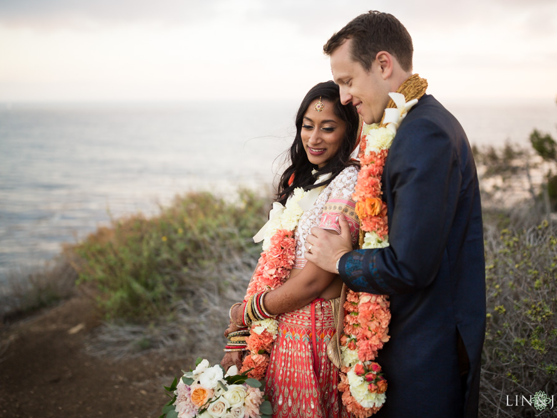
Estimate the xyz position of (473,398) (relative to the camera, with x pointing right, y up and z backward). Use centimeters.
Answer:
(90, -87, -195)

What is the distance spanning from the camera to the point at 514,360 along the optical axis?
324 centimetres

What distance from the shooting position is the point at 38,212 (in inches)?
661

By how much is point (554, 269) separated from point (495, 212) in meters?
3.82

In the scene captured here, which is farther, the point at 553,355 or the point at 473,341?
the point at 553,355

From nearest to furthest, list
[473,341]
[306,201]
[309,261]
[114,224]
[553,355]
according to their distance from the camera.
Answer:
[473,341] < [309,261] < [306,201] < [553,355] < [114,224]

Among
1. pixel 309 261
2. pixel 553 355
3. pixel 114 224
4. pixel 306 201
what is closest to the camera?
pixel 309 261

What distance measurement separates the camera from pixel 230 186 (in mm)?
11544

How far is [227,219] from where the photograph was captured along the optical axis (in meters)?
6.77

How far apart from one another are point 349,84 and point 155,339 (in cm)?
460

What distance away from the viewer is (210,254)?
20.9 feet

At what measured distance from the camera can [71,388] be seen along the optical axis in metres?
4.92

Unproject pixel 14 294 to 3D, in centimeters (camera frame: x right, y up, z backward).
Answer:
(-440, -142, -723)

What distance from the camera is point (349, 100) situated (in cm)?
217

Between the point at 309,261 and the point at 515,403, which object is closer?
the point at 309,261

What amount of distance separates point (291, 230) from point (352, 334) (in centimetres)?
69

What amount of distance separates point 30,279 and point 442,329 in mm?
7486

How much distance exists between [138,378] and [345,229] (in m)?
4.01

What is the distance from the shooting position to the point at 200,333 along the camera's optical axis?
17.6ft

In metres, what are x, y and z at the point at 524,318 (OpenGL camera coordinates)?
(2.05, -0.91, -3.54)

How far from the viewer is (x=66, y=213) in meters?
16.5

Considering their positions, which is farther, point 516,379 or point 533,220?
point 533,220

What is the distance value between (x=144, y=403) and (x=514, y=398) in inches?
139
